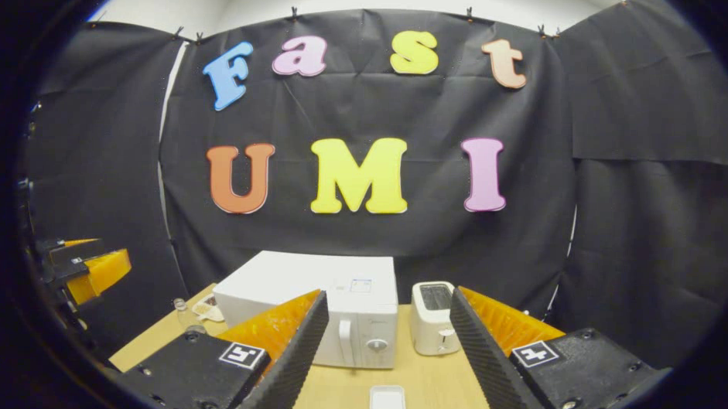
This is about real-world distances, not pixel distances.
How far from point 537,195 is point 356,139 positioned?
0.78 m

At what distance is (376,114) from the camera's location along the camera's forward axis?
889mm

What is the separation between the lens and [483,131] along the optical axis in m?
0.84

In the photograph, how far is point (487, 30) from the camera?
0.75 metres

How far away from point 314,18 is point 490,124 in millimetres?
981

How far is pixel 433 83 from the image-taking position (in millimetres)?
840

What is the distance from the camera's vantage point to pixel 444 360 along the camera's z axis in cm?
51.0

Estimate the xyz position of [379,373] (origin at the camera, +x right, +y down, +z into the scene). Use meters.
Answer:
(0.030, 0.493, 0.485)

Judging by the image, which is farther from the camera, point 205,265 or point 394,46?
point 205,265

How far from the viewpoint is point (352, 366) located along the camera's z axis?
1.568 feet

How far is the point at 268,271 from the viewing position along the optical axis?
58.7cm

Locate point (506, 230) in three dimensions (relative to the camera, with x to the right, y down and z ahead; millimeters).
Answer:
(568, 124, 859)

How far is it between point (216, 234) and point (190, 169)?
1.193 feet

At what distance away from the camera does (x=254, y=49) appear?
0.83 metres

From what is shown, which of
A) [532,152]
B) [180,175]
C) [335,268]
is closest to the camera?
[335,268]

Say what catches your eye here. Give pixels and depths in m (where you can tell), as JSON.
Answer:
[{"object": "white microwave", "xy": [314, 285]}, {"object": "white toaster", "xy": [435, 319], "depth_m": 0.517}, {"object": "wooden table", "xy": [439, 408]}, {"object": "small white rectangular tray", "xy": [387, 408]}]

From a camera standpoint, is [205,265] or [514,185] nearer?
[514,185]

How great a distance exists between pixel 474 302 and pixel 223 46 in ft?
4.68
